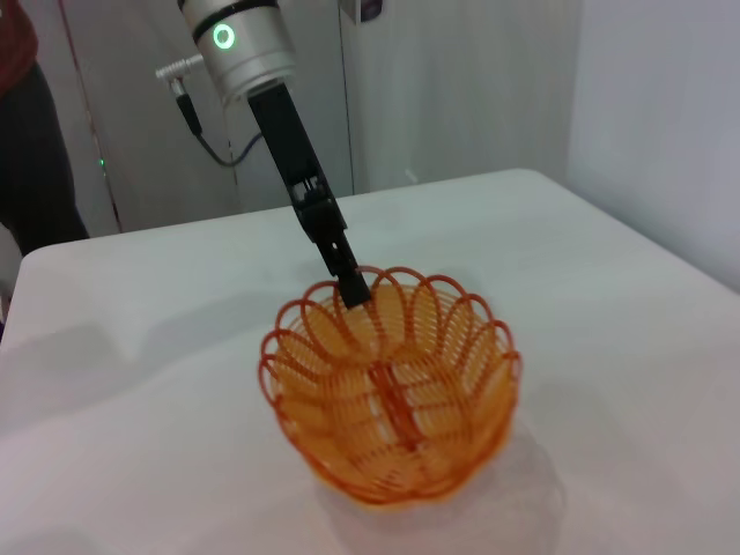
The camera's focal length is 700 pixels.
Based on this photo, what's the distance between the spot at pixel (540, 167) and the spot at pixel (697, 78), in m? Digits only.

0.442

Distance of the spot at pixel (252, 461) from the lens, in m? Digits only.

0.457

Check whether the distance from the camera to the spot at pixel (100, 226) exceeds 0.8m.

Yes.

Give the depth of the spot at pixel (651, 328) relative to the camera. Use m. Digits only.

0.584

Which has the larger depth value, the spot at pixel (29, 526) or the spot at pixel (697, 78)?

spot at pixel (697, 78)

Identify whichever of the spot at pixel (540, 167) and the spot at pixel (186, 215) lies farther from the camera.

spot at pixel (186, 215)

Find the distance between the spot at pixel (651, 328) and the spot at pixel (29, 526). Use m. Digits only.

0.475

